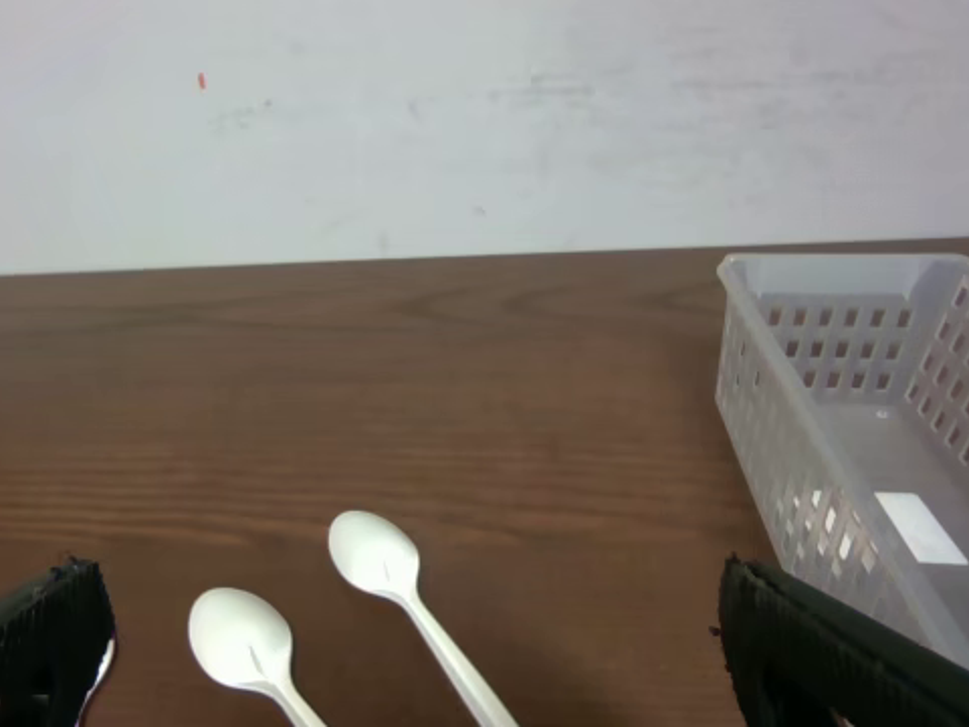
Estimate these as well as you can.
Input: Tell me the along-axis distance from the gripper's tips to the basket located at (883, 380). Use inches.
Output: 10.1 inches
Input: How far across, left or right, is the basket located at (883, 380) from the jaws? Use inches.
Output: right by 10.6 inches
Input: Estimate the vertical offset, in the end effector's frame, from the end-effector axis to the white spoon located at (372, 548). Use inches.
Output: down by 5.6 inches
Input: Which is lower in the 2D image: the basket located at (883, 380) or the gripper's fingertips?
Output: the gripper's fingertips
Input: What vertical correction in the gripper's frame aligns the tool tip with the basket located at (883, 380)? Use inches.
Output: down by 3.8 inches
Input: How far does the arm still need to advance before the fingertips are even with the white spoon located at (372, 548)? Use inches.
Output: 6.7 inches
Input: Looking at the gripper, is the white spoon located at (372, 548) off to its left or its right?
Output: left
